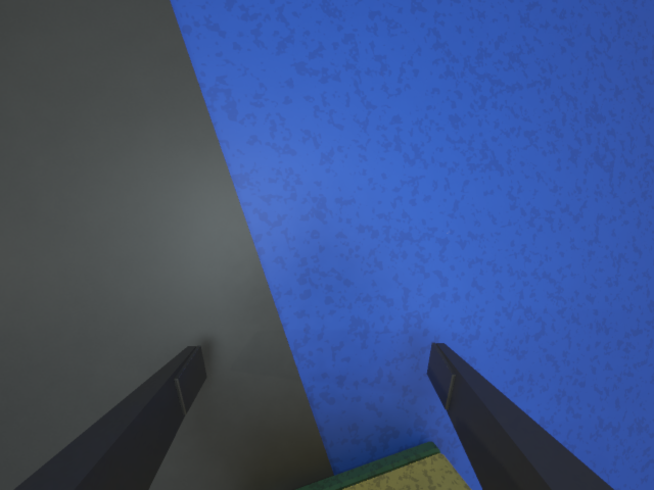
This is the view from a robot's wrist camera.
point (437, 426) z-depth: 12 cm
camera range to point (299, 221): 11 cm
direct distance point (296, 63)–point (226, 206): 7 cm
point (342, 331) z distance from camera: 11 cm
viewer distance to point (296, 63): 11 cm
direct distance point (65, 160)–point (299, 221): 9 cm
